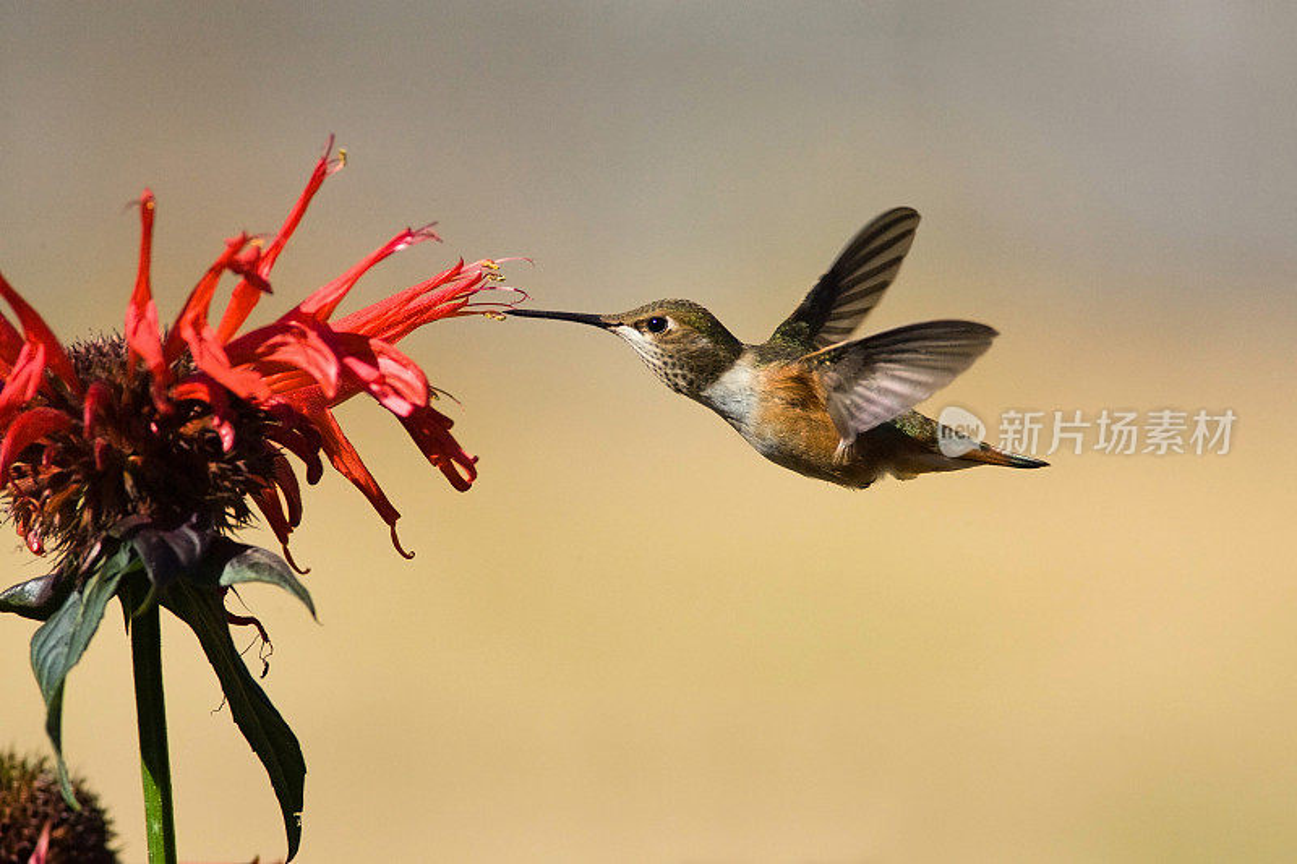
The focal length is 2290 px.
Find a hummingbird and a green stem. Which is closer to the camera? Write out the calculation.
Hummingbird: at (824, 368), depth ≈ 39.2 cm
Green stem: at (154, 735), depth ≈ 30.5 cm
Depths: 30.5 < 39.2
Answer: green stem
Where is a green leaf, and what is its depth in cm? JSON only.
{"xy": [243, 699], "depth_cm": 31.5}
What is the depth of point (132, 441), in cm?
31.0
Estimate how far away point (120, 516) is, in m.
0.31
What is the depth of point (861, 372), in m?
0.39
